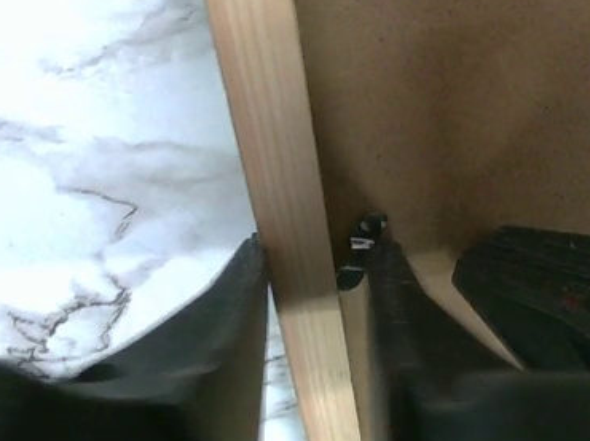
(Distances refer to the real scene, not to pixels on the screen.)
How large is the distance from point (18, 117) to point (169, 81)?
0.107 ft

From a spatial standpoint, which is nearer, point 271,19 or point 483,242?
point 271,19

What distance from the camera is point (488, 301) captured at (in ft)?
0.452

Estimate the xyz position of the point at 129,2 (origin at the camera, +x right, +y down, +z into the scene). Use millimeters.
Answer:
(-32, -43, 122)

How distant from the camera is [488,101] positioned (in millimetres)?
127

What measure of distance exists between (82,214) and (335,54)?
73 millimetres

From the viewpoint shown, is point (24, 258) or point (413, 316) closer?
point (413, 316)

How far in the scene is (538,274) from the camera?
122 millimetres

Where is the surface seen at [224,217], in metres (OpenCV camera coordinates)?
(-0.017, -0.001, 0.155)

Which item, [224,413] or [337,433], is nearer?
[224,413]

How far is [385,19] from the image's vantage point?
11.5 cm

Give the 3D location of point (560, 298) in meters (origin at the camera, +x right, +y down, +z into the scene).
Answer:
(0.049, 0.014, 0.112)

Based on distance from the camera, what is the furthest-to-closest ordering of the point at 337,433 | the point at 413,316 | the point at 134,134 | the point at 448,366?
the point at 337,433, the point at 134,134, the point at 413,316, the point at 448,366

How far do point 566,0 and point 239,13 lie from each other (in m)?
0.063

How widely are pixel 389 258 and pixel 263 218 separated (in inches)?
1.07

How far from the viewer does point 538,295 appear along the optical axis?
11.8 centimetres

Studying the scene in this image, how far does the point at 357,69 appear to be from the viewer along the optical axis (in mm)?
121

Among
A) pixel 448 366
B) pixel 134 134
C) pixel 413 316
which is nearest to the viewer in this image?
pixel 448 366

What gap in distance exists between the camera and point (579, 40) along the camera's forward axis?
0.119m

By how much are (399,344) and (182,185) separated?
7.7 centimetres

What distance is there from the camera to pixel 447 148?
0.133 m

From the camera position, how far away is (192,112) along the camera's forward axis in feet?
0.449

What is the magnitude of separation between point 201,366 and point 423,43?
2.88 inches
